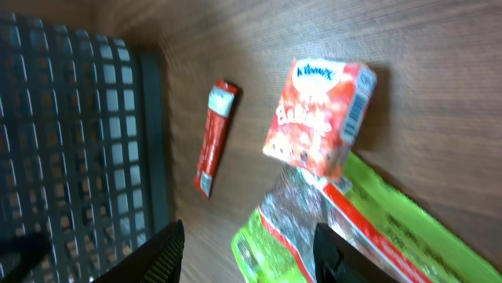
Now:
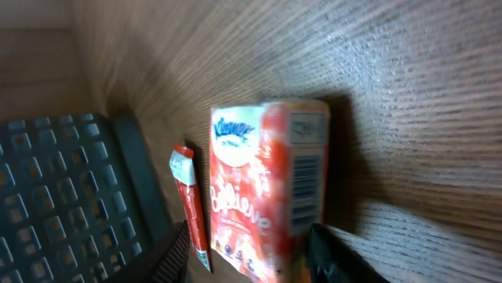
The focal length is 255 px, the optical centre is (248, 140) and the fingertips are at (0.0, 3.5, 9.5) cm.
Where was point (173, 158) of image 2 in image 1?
[214, 91]
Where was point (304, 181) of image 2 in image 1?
[355, 111]
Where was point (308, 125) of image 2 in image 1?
[367, 79]
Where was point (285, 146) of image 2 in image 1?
[354, 86]
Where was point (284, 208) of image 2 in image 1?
[343, 121]
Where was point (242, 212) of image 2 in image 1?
[305, 124]
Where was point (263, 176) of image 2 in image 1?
[335, 101]
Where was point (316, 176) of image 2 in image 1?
[361, 111]
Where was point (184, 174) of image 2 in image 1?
[222, 106]
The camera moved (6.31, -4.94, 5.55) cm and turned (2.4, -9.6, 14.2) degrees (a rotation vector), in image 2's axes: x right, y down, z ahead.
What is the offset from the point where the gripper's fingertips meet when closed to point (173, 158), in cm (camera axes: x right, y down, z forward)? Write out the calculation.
Match in image 1: (214, 91)
Lens distortion: small
Without the rotation = (214, 91) rotated by (-2.4, 9.6, -14.2) degrees = (247, 107)
Disparity in x = 247 − 173 = 74 px
Pixels from centre = 247 − 248 = -1 px
Depth = (focal length × move right − pixels from centre × move ahead) / disparity = (255 × 6.31 − (-1) × 5.55) / 74 = (1609.05 − (-5.55)) / 74 = 1614.6 / 74 = 21.8 cm
Right of the camera = (x − centre x) × depth / focal length = (173 − 248) × 21.8 / 255 = -6.4 cm
Down from the camera = (y − centre y) × depth / focal length = (158 − 140) × 21.8 / 255 = 1.5 cm
From the fingertips = (right, down, depth) − fingertips = (-6.4, 1.5, 21.8) − (0.0, 3.5, 9.5) = (-6.4, -2.0, 12.3) cm
Between the fingers? no
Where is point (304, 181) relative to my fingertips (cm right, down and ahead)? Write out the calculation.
Match in image 1: (355, 111)
Lens distortion: small
Without the rotation = (355, 111) rotated by (-2.4, 9.6, -14.2) degrees = (398, 87)
Disparity in x = 398 − 304 = 94 px
Pixels from centre = 398 − 248 = 150 px
Depth = (focal length × move right − pixels from centre × move ahead) / disparity = (255 × 6.31 − 150 × 5.55) / 94 = (1609.05 − 832.5) / 94 = 776.55 / 94 = 8.3 cm
Right of the camera = (x − centre x) × depth / focal length = (304 − 248) × 8.3 / 255 = 1.8 cm
Down from the camera = (y − centre y) × depth / focal length = (181 − 140) × 8.3 / 255 = 1.3 cm
From the fingertips = (right, down, depth) − fingertips = (1.8, 1.3, 8.3) − (0.0, 3.5, 9.5) = (1.8, -2.2, -1.2) cm
Between the fingers? no
